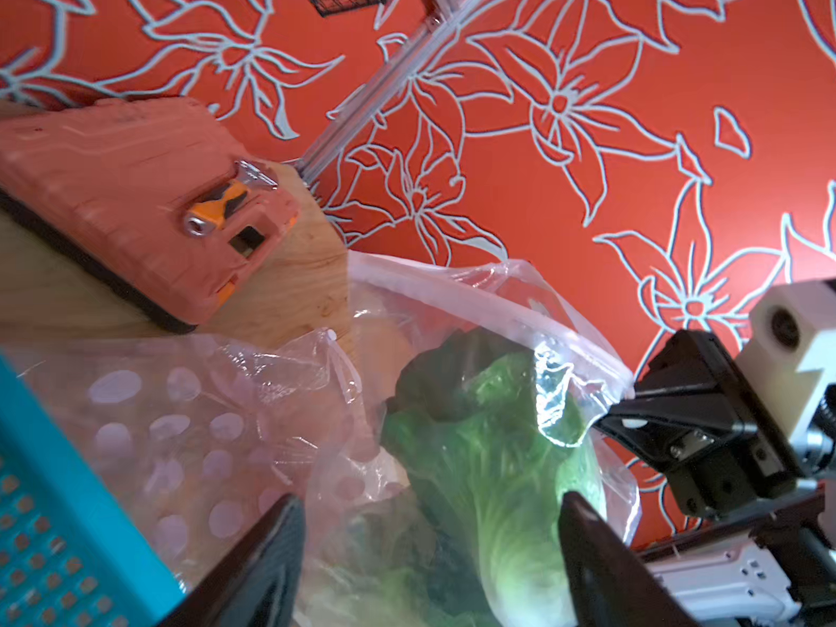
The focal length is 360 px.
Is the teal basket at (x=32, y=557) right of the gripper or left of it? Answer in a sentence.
That's left.
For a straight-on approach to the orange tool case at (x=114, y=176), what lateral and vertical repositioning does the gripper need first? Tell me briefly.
27.2 centimeters to the left and 4.3 centimeters up, roughly.
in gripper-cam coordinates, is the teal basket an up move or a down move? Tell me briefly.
Down, in the image.
